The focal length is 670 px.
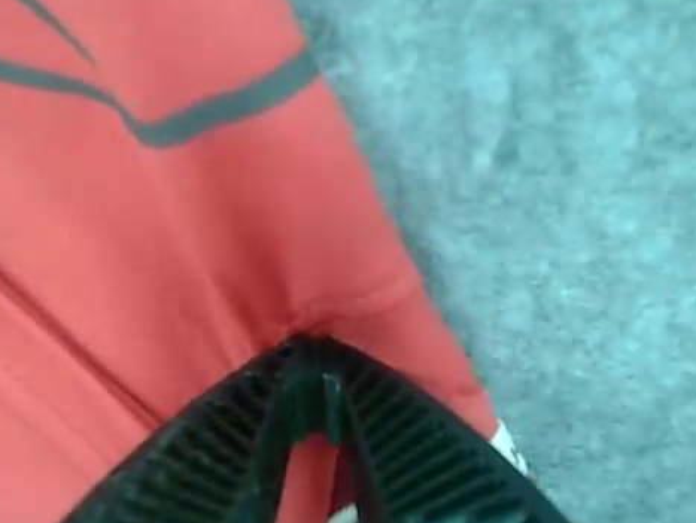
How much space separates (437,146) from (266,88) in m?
0.026

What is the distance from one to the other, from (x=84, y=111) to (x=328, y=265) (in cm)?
4.4

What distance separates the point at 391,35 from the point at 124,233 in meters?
0.055

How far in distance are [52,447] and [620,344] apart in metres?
0.110

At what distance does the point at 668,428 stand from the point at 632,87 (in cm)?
6.1

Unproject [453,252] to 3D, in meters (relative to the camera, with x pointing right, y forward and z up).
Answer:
(0.017, 0.107, 0.001)

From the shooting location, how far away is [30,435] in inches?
5.38

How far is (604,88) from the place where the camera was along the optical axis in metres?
0.093

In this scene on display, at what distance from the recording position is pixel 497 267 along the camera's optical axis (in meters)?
0.107

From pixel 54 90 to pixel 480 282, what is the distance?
0.072 meters

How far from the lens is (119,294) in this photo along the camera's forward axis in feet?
0.393

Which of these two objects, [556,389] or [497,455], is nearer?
[497,455]

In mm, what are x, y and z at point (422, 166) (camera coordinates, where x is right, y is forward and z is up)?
(11, 101, 14)

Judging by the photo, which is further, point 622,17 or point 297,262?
point 297,262

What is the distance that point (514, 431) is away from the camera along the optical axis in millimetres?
122

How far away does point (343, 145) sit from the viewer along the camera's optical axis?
0.326ft

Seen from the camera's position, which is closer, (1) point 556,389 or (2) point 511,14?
(2) point 511,14

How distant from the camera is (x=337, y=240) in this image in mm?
106

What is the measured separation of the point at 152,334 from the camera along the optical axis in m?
0.123

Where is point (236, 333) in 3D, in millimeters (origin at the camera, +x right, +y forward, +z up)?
(-20, 121, -13)

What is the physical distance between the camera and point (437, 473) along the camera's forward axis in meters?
0.093
